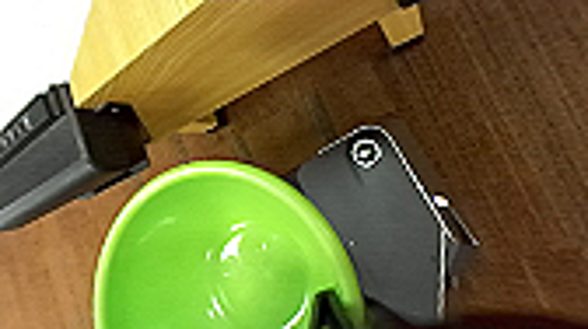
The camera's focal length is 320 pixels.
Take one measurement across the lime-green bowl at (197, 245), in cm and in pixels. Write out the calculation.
Actual size ≈ 11.6 cm
Opposite edges: (103, 245), (341, 245)
Size in the image = 341 − 103 = 238 px
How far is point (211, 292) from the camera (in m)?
0.17
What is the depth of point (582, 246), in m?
0.72
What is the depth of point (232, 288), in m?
0.17
